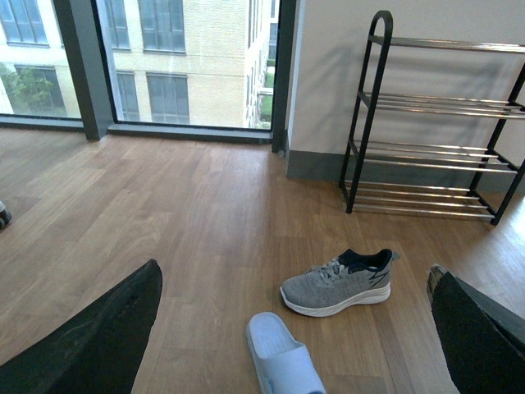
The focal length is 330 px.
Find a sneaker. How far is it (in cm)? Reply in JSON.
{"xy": [354, 279], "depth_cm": 67.7}
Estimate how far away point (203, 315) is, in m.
0.696
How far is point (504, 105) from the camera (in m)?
1.004
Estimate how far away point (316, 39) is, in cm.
102.8
